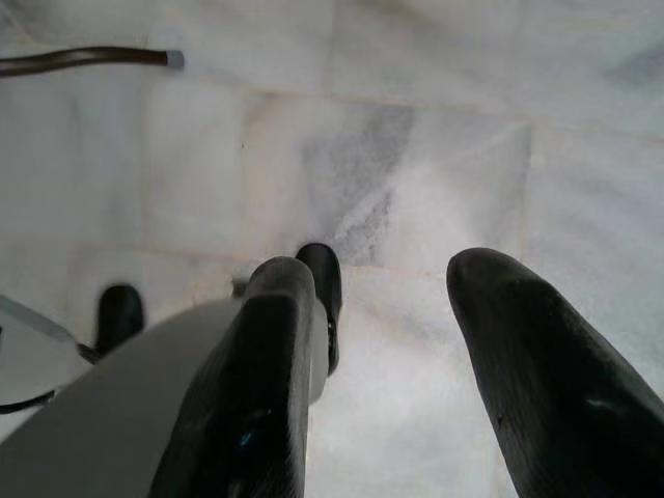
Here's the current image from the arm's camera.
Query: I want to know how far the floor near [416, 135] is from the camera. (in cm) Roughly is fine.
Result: 63
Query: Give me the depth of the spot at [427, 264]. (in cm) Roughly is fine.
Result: 63
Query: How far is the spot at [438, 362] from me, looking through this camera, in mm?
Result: 634
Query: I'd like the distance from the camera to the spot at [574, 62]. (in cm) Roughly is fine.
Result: 63
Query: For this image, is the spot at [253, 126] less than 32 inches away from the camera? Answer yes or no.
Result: yes
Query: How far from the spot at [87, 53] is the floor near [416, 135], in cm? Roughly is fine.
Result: 46
